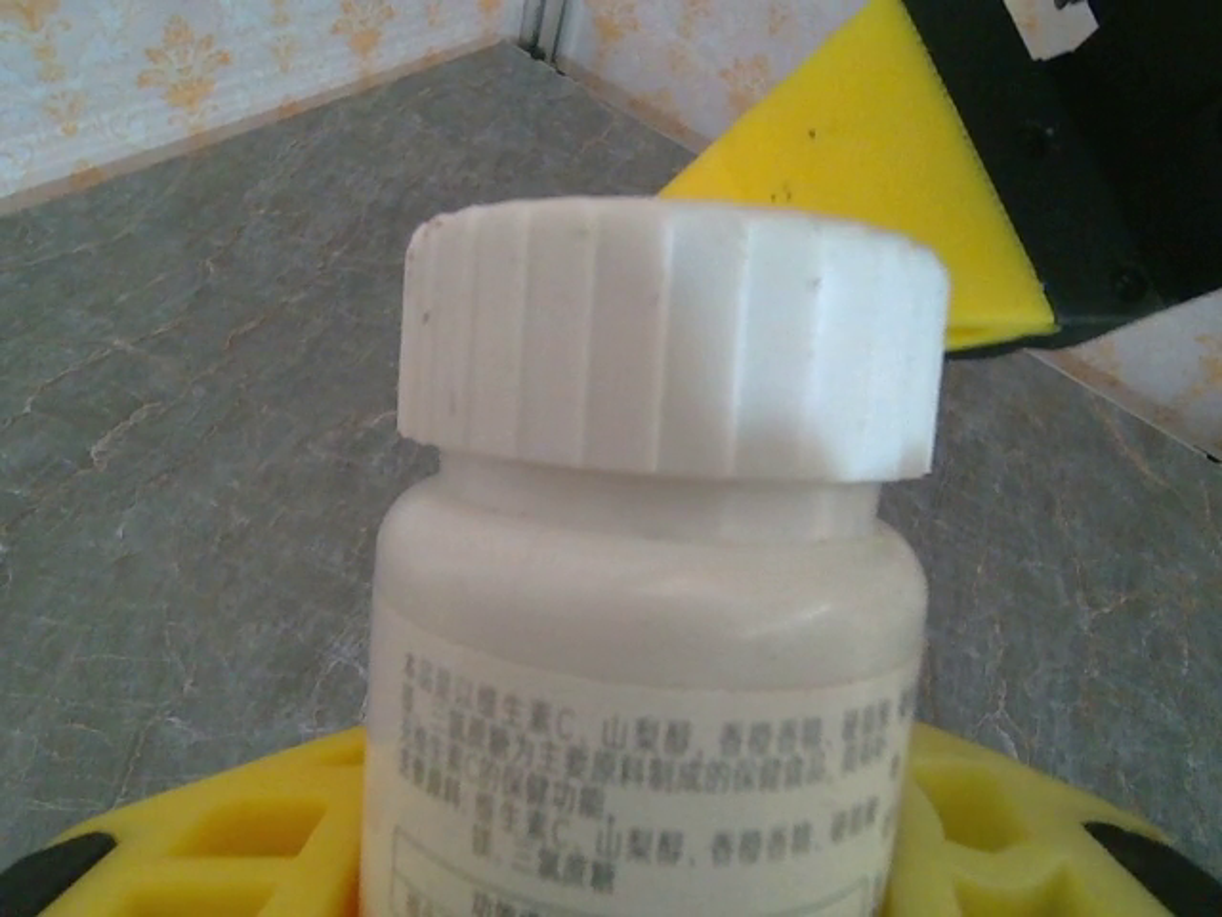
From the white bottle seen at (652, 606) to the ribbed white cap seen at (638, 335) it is 1.7 centimetres.
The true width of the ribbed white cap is 1.7 centimetres.
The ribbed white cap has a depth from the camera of 4.8 centimetres.
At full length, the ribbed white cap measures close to 4.2 centimetres.
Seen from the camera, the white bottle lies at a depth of 4.9 centimetres.
